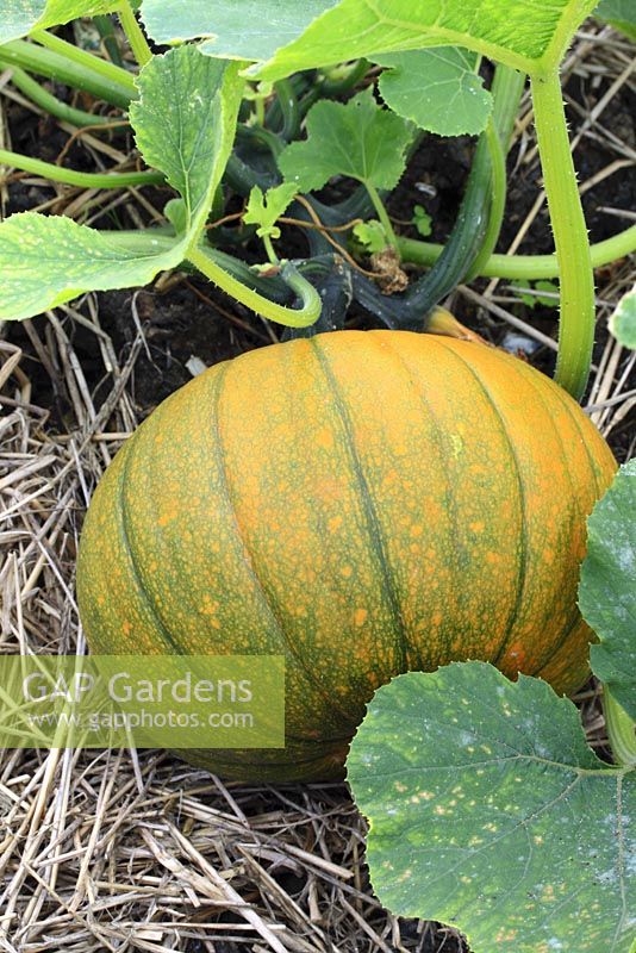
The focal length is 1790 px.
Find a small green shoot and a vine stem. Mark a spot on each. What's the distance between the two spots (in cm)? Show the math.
Small green shoot: at (350, 149), depth ≈ 140.4 cm
Vine stem: at (567, 236), depth ≈ 127.6 cm
Gap in the image plane ≈ 17.5 cm
Depth gap = 140.4 - 127.6 = 12.8 cm
Straight-line distance = √(gap in the image plane² + depth gap²) = √(17.5² + 12.8²) = 21.7 cm
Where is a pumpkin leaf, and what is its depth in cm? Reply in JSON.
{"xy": [187, 124], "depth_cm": 117.3}
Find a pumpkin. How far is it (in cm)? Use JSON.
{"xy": [349, 527], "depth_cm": 119.3}
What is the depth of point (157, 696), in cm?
126.2
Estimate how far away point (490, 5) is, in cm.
112.8
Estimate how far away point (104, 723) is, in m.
1.40
